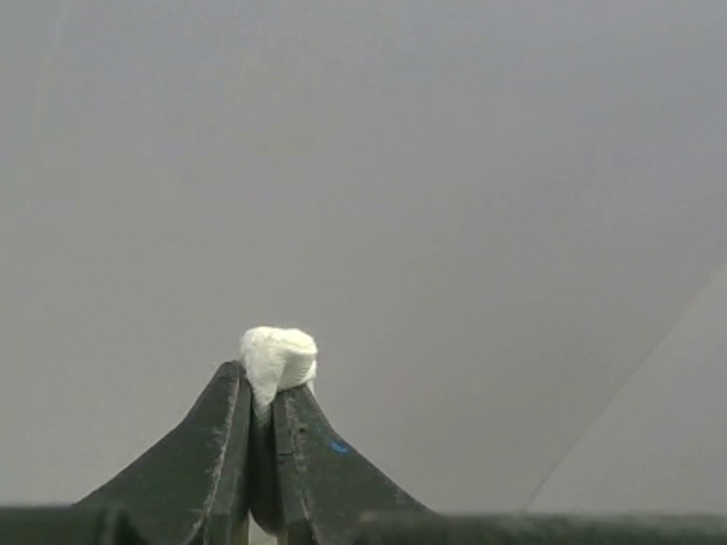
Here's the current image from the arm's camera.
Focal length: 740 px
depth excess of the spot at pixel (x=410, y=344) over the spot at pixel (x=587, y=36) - 14.0cm
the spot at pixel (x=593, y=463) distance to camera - 106.9cm
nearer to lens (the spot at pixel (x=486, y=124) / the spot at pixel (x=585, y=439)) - The spot at pixel (x=486, y=124)
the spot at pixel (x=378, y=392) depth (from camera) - 88.9cm
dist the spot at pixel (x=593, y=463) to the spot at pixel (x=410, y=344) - 38.6cm
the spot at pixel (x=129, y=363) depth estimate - 72.9cm
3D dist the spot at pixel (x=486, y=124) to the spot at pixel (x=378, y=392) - 34.2cm
